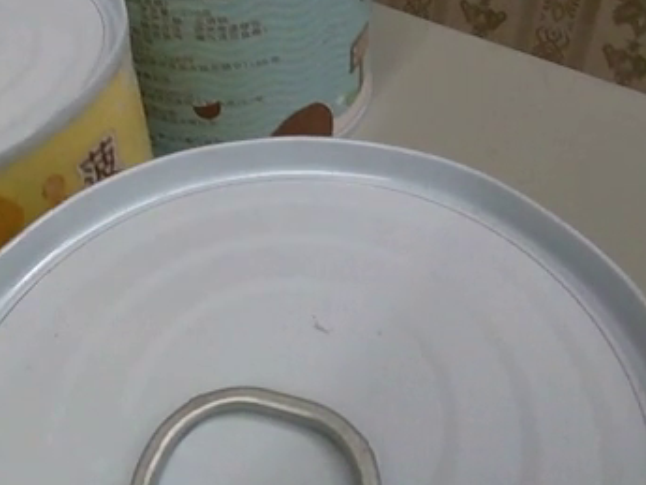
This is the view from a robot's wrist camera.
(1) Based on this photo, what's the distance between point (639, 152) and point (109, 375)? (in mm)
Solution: Somewhere around 155 mm.
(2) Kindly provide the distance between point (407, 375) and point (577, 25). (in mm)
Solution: ~653 mm
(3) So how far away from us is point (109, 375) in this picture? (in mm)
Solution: 70 mm, roughly.
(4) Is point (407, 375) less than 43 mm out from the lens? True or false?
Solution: False
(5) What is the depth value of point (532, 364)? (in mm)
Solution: Estimated at 72 mm.
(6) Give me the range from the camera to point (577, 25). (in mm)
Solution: Around 650 mm.
